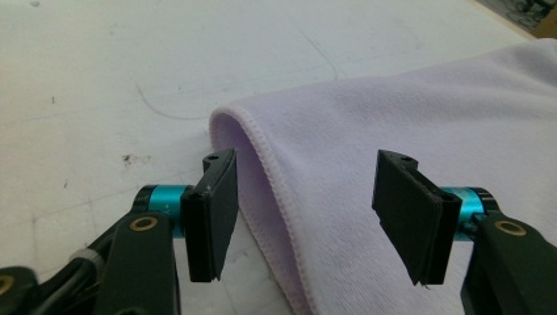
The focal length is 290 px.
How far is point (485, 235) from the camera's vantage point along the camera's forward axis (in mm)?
64

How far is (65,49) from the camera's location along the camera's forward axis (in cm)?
17.7

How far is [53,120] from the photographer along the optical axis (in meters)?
0.14

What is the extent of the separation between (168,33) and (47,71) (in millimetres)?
81

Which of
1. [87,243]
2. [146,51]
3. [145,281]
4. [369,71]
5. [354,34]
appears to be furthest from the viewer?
[354,34]

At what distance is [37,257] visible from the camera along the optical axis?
10.7 cm

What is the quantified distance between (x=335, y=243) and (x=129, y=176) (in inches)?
3.89

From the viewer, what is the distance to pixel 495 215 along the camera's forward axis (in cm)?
7.0

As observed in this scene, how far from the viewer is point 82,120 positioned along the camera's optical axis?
0.485 ft

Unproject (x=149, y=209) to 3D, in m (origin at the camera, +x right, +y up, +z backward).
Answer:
(-0.035, -0.014, -0.076)

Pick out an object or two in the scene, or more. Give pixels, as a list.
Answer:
- stitched hem [276,190]

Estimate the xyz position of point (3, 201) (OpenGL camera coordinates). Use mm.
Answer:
(-113, -18, -116)

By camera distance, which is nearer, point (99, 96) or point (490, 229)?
point (490, 229)

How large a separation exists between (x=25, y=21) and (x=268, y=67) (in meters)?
0.16

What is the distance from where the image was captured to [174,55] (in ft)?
0.64

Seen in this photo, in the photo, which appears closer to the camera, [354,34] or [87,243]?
[87,243]

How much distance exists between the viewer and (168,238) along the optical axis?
6.4 cm

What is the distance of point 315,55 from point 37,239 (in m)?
0.21
